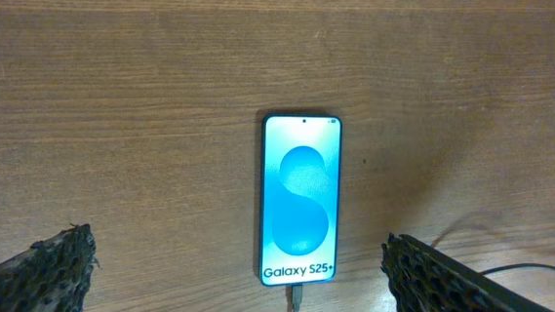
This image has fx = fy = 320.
In the gripper's forward direction, the gap from the tips to the phone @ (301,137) measures 19cm.
In this image, the phone sits on the gripper's right.
